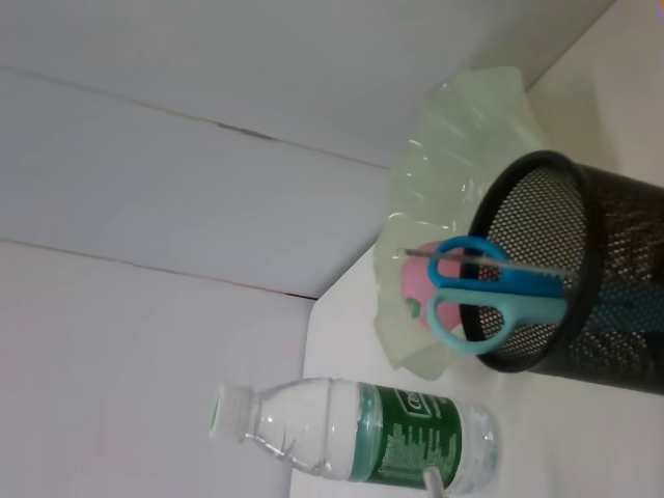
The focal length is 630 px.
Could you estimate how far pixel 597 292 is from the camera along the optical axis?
0.206 m

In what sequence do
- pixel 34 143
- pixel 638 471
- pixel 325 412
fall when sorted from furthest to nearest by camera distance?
pixel 34 143 > pixel 325 412 > pixel 638 471

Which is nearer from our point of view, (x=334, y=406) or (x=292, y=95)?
(x=334, y=406)

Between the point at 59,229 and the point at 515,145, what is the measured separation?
0.571 m

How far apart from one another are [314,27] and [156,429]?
575mm

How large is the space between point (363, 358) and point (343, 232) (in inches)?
5.65

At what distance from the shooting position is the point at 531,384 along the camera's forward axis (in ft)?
1.249

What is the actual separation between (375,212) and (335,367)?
0.676ft

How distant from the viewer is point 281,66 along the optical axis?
459 millimetres

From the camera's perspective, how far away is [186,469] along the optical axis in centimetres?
79.8

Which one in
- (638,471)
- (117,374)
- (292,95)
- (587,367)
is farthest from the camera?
(117,374)

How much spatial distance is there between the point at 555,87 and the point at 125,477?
0.657 metres

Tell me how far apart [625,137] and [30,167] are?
542 mm

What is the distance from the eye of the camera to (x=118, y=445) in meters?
0.779

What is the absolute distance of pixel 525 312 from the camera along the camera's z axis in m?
0.247

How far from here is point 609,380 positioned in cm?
23.8

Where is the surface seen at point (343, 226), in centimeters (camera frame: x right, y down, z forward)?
(0.6, -2.6, 69.7)

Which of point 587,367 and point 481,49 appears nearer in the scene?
point 587,367

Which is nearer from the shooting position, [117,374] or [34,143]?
[34,143]

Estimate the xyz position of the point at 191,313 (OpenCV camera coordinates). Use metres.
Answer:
(-0.202, 0.087, 0.862)

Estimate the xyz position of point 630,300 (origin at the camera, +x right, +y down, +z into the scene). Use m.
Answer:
(0.097, 0.017, 0.212)

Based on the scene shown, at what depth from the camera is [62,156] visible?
60.3cm

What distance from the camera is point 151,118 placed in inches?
20.99
